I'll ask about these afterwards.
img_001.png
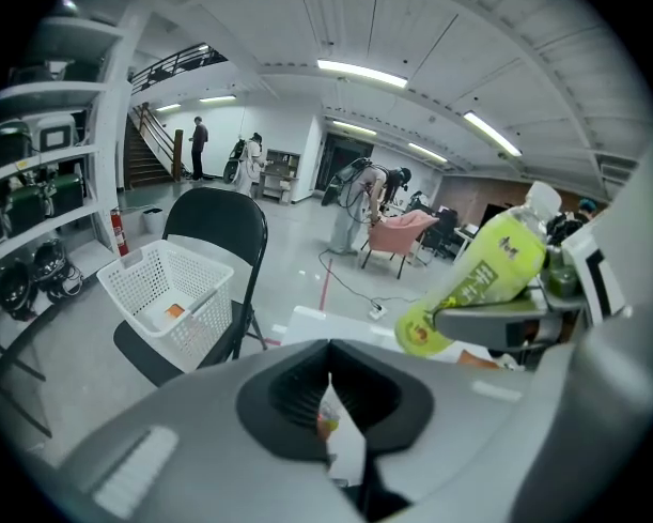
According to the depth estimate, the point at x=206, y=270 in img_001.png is 41 centimeters from the camera.
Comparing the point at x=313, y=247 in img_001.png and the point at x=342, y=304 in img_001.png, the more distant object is the point at x=313, y=247 in img_001.png.
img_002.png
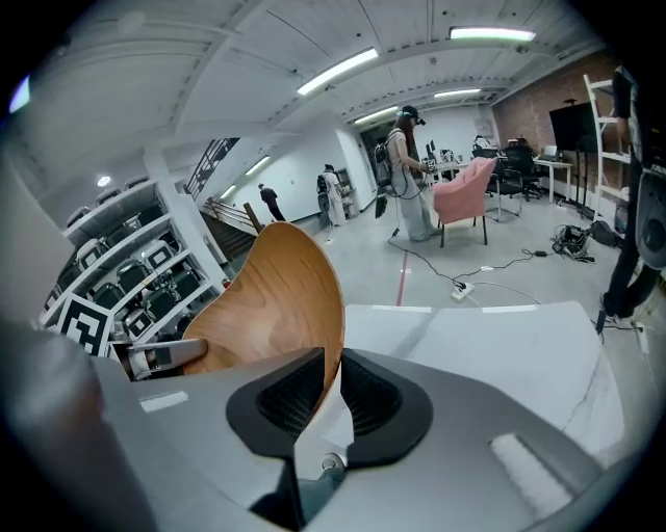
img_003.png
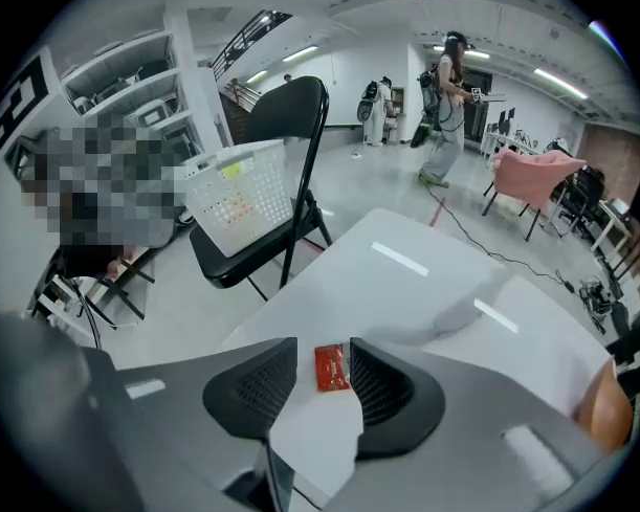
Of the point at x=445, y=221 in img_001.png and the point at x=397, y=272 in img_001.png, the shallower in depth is the point at x=397, y=272 in img_001.png.
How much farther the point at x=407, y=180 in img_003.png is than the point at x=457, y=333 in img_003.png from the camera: 135 centimeters.
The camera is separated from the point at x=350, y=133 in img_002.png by 387 centimeters.
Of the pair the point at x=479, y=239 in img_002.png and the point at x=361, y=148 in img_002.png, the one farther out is the point at x=361, y=148 in img_002.png.
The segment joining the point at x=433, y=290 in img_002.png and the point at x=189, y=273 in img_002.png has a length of 231 centimeters.
